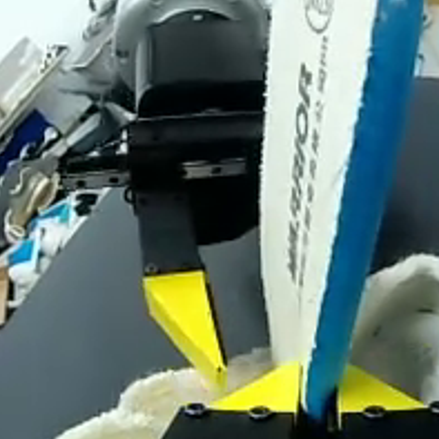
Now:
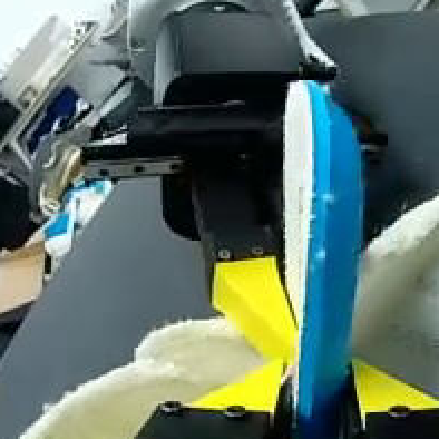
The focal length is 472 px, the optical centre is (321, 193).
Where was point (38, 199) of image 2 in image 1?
[4, 224]
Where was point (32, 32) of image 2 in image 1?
[3, 52]
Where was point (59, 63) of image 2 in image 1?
[28, 86]
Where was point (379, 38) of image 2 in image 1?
hidden
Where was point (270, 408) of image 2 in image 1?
on the gripper
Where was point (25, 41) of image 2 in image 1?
out of view
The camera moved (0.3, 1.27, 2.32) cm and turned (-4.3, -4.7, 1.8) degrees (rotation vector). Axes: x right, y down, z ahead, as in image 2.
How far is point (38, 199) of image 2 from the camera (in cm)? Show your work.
Same point in image 1: (4, 224)
Lens distortion: too large to triangulate
Depth by eye ≈ 130.8 cm
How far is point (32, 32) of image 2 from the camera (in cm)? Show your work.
Same point in image 1: (3, 52)
Lens distortion: too large to triangulate
Depth by eye ≈ 362.4 cm
